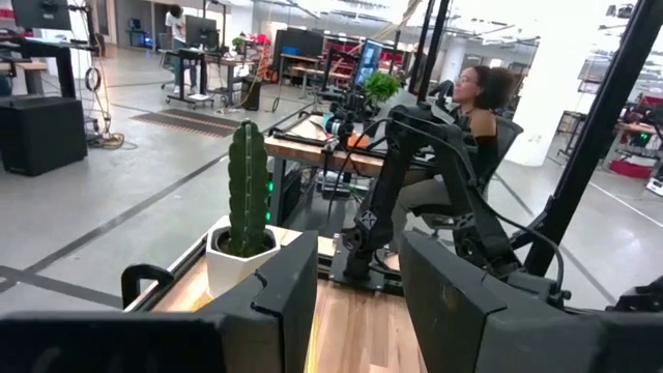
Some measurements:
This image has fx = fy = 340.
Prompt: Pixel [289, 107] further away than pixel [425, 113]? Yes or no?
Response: yes

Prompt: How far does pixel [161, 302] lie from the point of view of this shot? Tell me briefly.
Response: About 63.3 centimetres from the camera.

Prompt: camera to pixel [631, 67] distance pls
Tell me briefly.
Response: Pixel [631, 67] sits about 53.3 centimetres away.

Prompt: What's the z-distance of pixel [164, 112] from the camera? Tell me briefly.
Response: Pixel [164, 112] sits about 524.2 centimetres away.

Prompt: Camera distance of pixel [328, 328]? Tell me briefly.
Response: It's 63.8 centimetres away.

